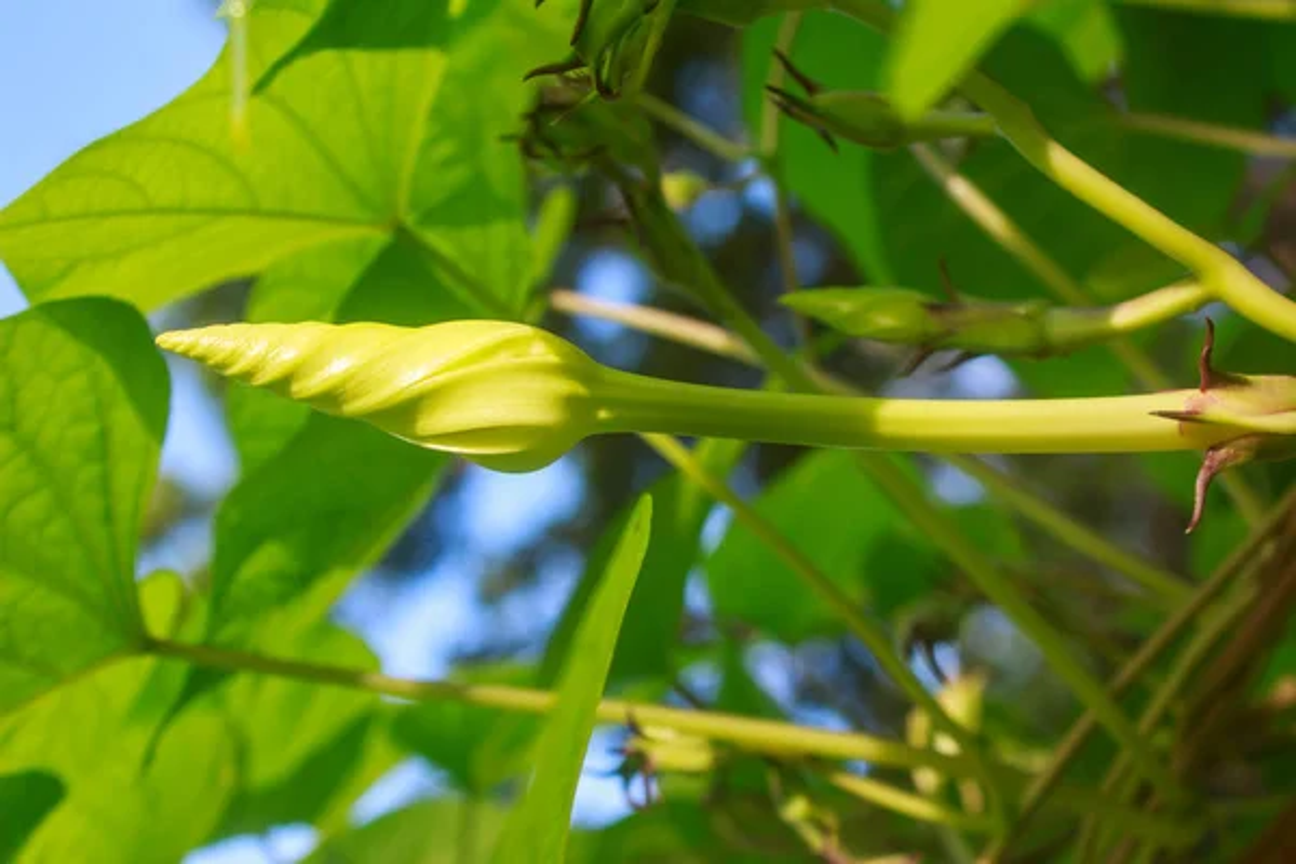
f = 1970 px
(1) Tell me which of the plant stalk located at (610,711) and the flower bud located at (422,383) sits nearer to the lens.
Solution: flower bud
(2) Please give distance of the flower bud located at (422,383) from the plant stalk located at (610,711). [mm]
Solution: 93
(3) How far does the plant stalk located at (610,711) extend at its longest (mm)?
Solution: 118
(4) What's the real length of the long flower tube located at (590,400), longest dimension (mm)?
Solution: 119
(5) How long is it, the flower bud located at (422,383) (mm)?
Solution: 46
